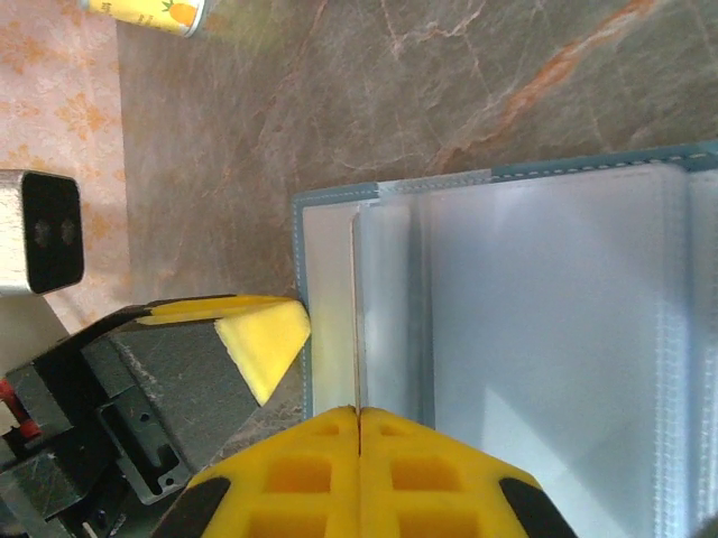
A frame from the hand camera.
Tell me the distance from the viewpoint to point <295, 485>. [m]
0.07
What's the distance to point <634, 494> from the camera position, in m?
0.09
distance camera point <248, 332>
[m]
0.16
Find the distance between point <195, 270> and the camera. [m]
0.32
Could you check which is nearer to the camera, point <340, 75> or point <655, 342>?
point <655, 342>
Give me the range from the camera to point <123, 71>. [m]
0.49
